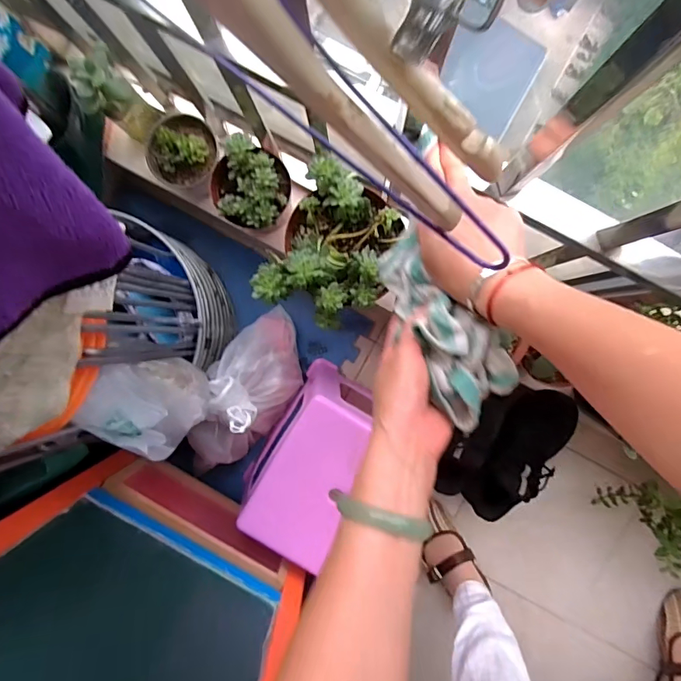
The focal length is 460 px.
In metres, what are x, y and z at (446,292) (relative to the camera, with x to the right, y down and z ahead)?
(0.086, -0.039, 0.373)

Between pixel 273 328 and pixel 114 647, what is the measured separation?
0.492 metres

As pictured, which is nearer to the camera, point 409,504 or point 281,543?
point 409,504

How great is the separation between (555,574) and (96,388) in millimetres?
880

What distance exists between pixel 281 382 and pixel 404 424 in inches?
18.65

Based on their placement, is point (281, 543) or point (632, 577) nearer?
point (281, 543)

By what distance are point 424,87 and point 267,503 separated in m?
0.598

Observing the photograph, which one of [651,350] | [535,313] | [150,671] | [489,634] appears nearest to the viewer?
[651,350]

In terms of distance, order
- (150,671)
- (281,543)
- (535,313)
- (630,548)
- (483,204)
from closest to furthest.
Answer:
(535,313) < (483,204) < (150,671) < (281,543) < (630,548)

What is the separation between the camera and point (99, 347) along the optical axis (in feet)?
1.575

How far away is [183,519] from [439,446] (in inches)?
19.50

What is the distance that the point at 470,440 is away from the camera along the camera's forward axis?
2.504ft

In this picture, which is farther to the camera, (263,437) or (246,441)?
(263,437)

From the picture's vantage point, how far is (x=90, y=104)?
635 mm

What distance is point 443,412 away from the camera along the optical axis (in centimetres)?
35.0

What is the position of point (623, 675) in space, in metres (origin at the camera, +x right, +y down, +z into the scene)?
(0.548, 0.649, 0.891)

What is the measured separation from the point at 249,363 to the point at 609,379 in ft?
1.817

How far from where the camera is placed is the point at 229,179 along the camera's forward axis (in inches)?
26.96

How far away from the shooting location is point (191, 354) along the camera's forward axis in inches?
27.65

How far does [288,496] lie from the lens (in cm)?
66.8

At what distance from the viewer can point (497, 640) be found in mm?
714

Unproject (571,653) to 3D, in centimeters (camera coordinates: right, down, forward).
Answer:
(44.8, 60.6, 88.8)

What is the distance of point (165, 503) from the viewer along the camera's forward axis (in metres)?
0.690
